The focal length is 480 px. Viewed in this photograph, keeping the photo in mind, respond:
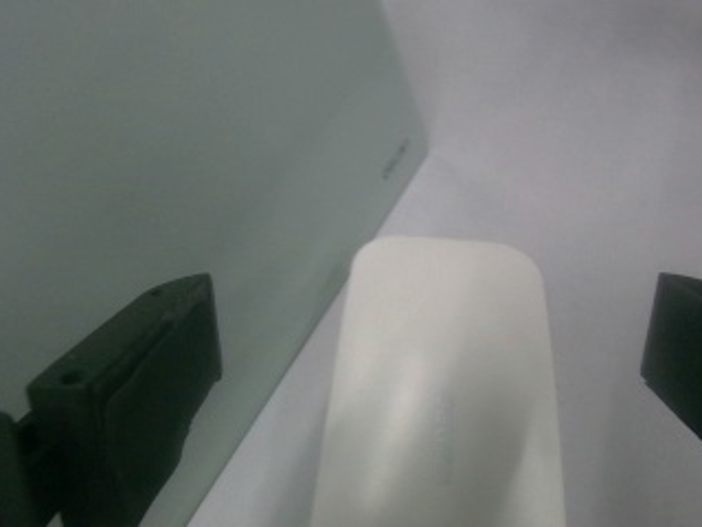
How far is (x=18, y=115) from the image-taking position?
0.09m

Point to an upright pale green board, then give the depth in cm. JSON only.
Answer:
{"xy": [137, 143], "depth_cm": 11.0}

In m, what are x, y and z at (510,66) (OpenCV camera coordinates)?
(0.082, -0.101, 0.238)

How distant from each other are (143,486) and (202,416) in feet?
0.25

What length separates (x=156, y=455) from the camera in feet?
0.23

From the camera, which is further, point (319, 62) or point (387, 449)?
point (319, 62)

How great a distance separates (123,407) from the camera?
0.06 metres

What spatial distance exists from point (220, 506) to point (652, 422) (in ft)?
0.45

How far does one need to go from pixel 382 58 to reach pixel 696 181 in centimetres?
14.3

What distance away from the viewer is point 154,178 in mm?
115

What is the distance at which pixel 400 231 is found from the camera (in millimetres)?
191

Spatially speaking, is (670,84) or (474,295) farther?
(670,84)

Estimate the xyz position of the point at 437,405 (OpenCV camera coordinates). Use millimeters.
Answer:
(23, 37, 125)

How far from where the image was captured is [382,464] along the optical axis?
0.12 m

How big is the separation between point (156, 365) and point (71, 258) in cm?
4.8

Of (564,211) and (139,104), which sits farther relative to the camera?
(564,211)

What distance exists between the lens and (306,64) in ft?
0.48

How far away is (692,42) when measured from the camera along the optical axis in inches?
9.42
